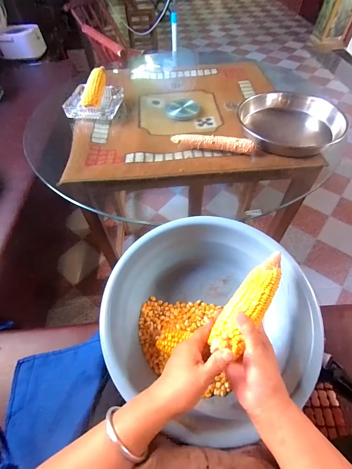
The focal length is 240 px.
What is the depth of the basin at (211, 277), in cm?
43.4
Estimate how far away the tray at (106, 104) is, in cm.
75.4
